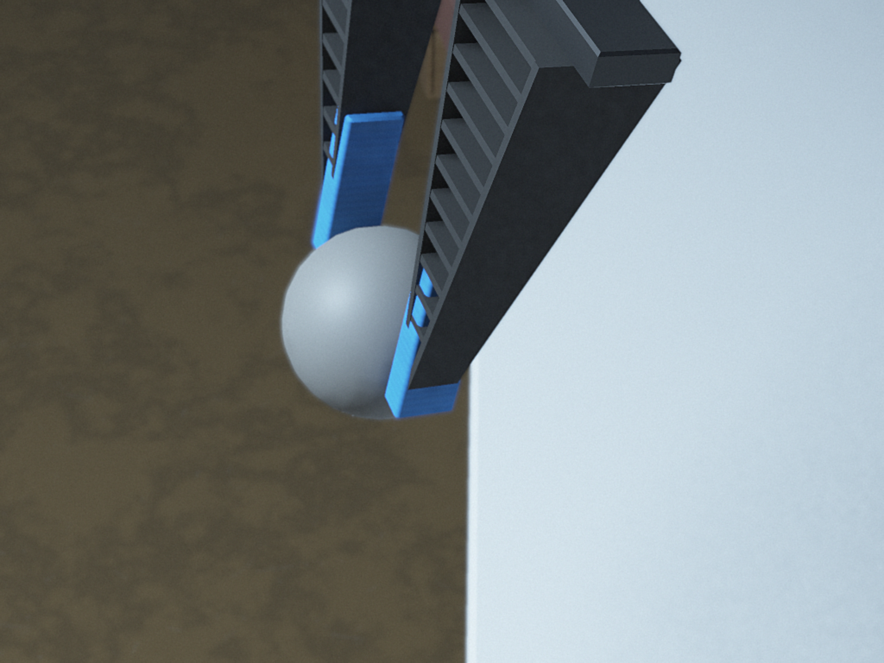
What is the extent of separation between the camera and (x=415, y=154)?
1.86 m

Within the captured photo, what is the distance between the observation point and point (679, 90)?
686 mm

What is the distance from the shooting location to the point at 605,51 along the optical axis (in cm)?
21.8

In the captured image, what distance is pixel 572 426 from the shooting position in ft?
1.73

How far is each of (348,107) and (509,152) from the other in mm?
79

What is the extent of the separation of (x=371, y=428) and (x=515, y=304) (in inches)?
37.57

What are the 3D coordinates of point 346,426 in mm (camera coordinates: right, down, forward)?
(-92, 92, 1520)

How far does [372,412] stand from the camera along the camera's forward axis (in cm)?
31.7

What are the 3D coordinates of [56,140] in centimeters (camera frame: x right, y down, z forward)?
(-45.6, -22.6, 187.0)

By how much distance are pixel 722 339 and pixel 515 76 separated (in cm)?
34.4

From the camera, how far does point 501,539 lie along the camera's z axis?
1.609 feet

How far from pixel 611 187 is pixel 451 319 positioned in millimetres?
360

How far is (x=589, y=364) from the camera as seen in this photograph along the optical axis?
552mm

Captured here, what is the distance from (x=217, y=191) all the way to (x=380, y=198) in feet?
4.91

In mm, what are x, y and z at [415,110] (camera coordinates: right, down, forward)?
(-32, -270, 1933)

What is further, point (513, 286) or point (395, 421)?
point (395, 421)

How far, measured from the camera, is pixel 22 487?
1452 mm

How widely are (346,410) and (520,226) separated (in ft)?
0.25

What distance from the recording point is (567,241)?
60.4 centimetres

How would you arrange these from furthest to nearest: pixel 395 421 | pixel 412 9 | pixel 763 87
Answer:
pixel 395 421 → pixel 763 87 → pixel 412 9

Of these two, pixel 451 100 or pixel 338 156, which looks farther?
pixel 338 156

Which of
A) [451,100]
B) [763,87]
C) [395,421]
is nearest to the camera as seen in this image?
[451,100]

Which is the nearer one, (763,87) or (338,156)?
(338,156)
